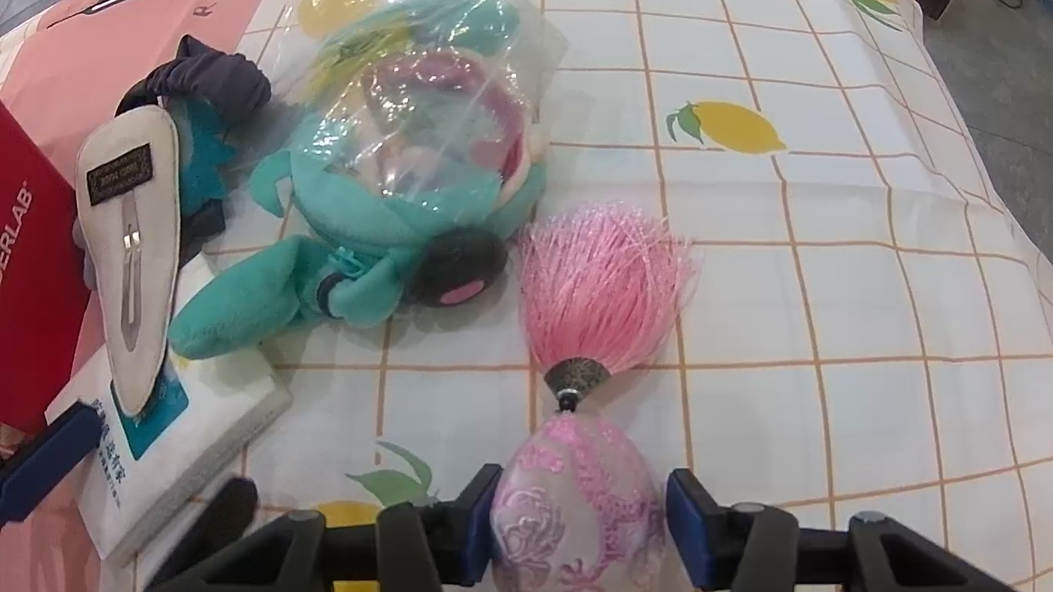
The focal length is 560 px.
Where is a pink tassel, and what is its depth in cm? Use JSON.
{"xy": [606, 286], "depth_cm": 17.2}
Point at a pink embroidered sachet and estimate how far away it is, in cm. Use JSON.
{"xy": [576, 517], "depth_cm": 10.3}
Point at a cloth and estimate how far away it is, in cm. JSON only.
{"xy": [822, 219], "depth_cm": 20.3}
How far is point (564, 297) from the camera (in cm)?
17.0
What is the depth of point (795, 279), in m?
0.19
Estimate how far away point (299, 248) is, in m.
0.15
